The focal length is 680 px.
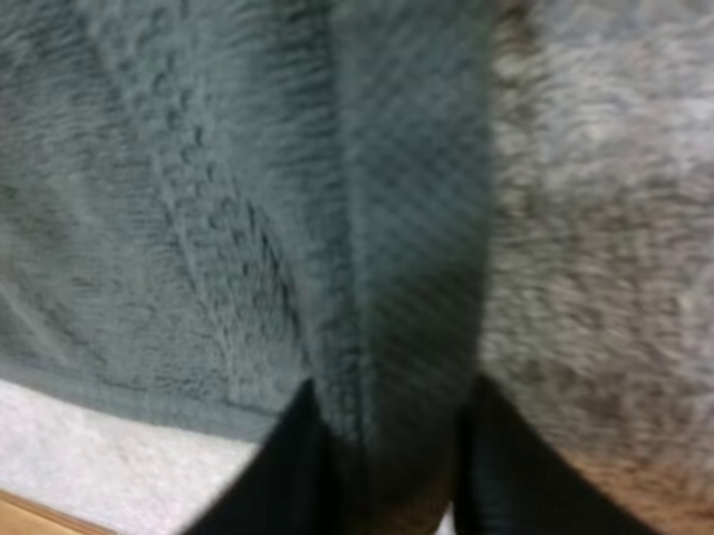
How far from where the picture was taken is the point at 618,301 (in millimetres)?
99

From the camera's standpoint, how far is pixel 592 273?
9.9 cm

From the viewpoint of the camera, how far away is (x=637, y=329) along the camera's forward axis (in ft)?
0.324

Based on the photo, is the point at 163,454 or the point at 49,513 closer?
the point at 163,454

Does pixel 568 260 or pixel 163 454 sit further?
pixel 163 454

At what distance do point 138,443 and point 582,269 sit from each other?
13.9 centimetres

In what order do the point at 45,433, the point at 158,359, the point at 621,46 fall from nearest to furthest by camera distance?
the point at 621,46
the point at 158,359
the point at 45,433

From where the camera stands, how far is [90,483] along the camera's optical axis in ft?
0.712

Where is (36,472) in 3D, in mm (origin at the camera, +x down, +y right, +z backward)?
(67, -114, -237)

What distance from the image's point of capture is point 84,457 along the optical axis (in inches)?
8.34

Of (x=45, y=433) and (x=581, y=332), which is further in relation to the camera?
(x=45, y=433)

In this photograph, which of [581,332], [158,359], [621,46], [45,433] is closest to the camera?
[621,46]

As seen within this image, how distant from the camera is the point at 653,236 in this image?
3.63 inches

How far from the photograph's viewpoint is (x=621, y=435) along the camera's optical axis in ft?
0.354

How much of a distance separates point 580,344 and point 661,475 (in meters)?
0.025

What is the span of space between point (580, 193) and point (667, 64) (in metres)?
0.020

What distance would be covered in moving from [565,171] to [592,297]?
20 mm

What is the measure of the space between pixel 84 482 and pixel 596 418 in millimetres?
174

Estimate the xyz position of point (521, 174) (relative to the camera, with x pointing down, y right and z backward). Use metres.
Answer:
(-0.015, 0.022, -0.097)

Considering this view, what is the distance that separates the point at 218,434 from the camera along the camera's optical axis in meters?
0.170

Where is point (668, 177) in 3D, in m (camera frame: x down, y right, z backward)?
(-0.013, 0.039, -0.088)

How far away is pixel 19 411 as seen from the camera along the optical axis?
22.3 cm
